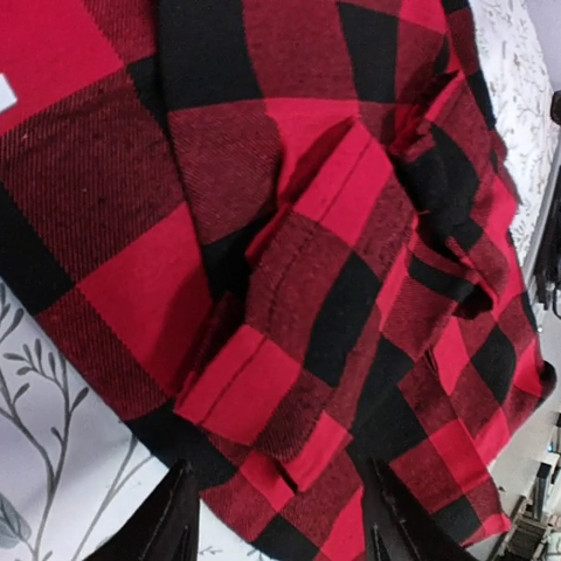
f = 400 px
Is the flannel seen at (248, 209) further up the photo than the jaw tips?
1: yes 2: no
1
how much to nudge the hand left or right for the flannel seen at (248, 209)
0.009 meters to the left
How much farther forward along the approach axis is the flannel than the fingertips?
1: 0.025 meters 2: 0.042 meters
2
